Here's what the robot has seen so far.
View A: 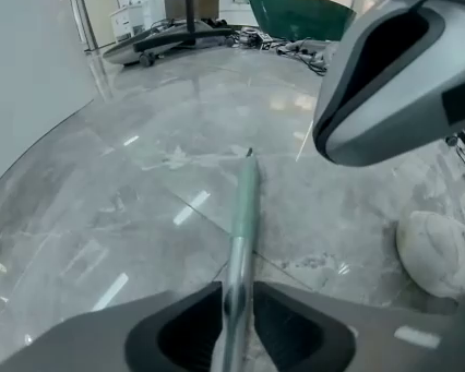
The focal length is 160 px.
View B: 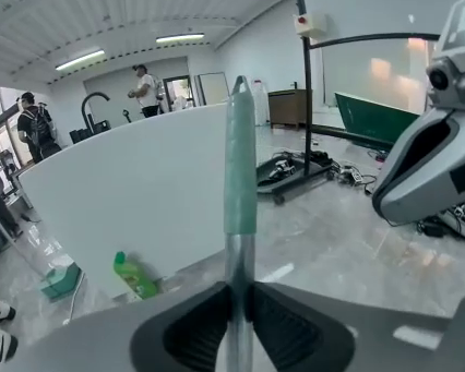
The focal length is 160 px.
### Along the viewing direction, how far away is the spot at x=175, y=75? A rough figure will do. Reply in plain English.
From the lens, the spot at x=175, y=75 is about 496 cm away.

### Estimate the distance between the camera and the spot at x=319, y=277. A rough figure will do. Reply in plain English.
From where the picture was taken, the spot at x=319, y=277 is about 49 cm away.

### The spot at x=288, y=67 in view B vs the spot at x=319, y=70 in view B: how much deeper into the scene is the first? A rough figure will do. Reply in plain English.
The extra depth of the spot at x=288, y=67 in view B over the spot at x=319, y=70 in view B is 47 cm.

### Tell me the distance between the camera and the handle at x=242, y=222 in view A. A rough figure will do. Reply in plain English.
Relative to the camera, the handle at x=242, y=222 in view A sits at a depth of 14 cm.

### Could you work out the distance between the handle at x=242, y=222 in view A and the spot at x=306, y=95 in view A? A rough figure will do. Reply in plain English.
The direct distance between the handle at x=242, y=222 in view A and the spot at x=306, y=95 in view A works out to 39 cm.

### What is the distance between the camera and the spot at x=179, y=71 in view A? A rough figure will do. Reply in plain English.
The spot at x=179, y=71 in view A lies at roughly 47 cm from the camera.

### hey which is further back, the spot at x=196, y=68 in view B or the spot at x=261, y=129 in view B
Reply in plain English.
Between the spot at x=196, y=68 in view B and the spot at x=261, y=129 in view B, the object deeper in the scene is the spot at x=196, y=68 in view B.

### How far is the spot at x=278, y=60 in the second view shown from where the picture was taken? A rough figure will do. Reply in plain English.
The camera's distance to the spot at x=278, y=60 in the second view shown comes out to 318 cm.

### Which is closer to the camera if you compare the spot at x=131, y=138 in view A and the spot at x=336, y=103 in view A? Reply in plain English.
Looking at the spot at x=131, y=138 in view A and the spot at x=336, y=103 in view A, the camera sits closer to the spot at x=336, y=103 in view A.

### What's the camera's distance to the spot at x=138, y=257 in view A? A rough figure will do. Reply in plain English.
The z-distance from the camera to the spot at x=138, y=257 in view A is 13 cm.

